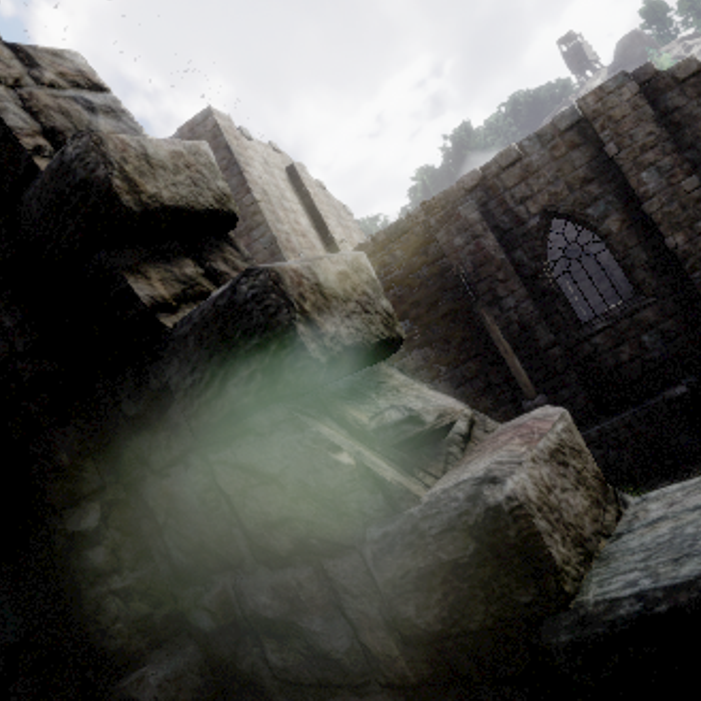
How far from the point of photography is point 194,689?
2.81 meters

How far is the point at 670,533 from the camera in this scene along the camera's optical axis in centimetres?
216

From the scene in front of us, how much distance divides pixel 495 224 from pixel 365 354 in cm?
1579

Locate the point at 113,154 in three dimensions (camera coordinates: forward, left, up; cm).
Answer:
(279, 99, 82)

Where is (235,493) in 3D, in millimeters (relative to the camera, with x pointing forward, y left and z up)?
(2631, 439, -539)

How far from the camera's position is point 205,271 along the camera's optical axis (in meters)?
3.06

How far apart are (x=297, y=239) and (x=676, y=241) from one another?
11.1 metres

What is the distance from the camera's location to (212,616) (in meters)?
2.82

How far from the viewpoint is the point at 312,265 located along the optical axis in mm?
2628

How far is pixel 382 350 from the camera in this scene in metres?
2.80

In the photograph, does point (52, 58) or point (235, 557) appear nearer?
point (235, 557)

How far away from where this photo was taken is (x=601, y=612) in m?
1.94

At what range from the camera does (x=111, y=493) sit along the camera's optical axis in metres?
2.93

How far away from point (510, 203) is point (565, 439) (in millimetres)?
15884

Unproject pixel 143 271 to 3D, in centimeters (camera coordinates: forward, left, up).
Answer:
(283, 87, 33)

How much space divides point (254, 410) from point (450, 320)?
16.0 m

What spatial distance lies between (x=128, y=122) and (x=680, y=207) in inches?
608

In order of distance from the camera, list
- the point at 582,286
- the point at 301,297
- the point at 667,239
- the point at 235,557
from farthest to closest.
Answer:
the point at 582,286
the point at 667,239
the point at 235,557
the point at 301,297

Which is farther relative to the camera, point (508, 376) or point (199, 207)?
point (508, 376)

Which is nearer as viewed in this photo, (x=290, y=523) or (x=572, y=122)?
(x=290, y=523)

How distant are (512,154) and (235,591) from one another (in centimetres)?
1642

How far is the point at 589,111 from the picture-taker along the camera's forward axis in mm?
16399

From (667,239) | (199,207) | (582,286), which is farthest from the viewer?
(582,286)
